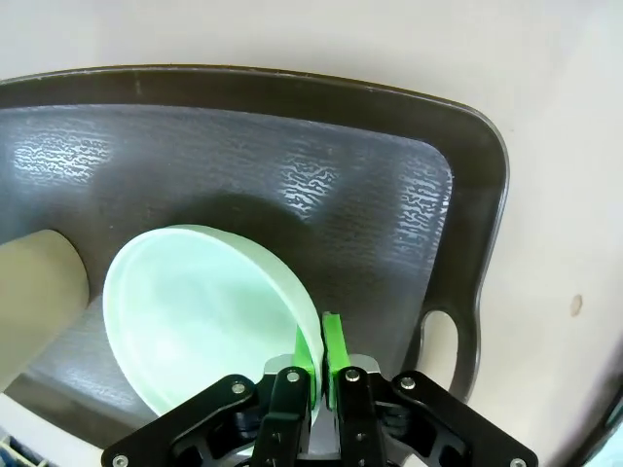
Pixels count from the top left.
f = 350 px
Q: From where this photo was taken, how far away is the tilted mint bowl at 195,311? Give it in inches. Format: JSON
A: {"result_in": 6.4}
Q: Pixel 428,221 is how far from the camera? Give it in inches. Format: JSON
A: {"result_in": 6.9}
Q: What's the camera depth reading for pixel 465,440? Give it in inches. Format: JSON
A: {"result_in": 3.0}
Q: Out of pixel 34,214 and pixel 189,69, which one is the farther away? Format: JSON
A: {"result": "pixel 34,214"}
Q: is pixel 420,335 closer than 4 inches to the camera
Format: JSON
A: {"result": false}
